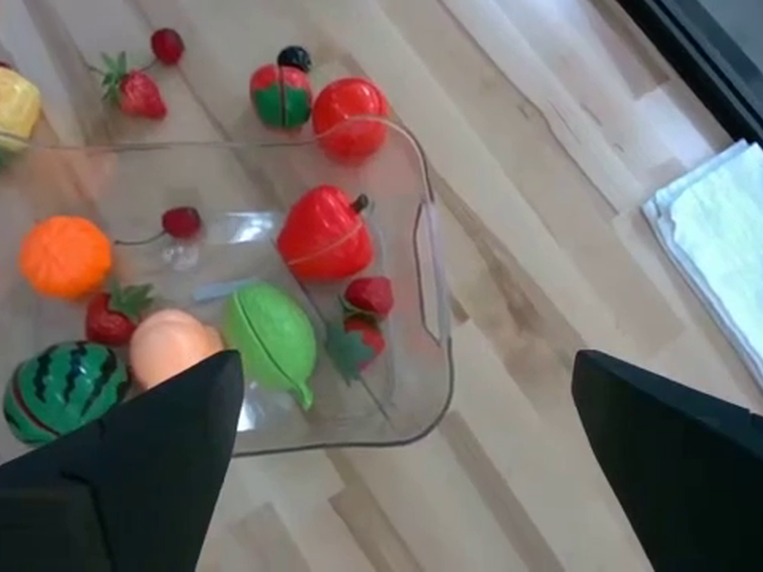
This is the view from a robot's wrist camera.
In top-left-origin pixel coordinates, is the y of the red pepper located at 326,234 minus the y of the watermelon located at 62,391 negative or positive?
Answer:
negative
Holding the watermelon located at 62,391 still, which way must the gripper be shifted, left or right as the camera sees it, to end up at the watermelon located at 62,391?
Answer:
left
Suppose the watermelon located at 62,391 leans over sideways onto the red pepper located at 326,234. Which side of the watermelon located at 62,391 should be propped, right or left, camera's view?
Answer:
right
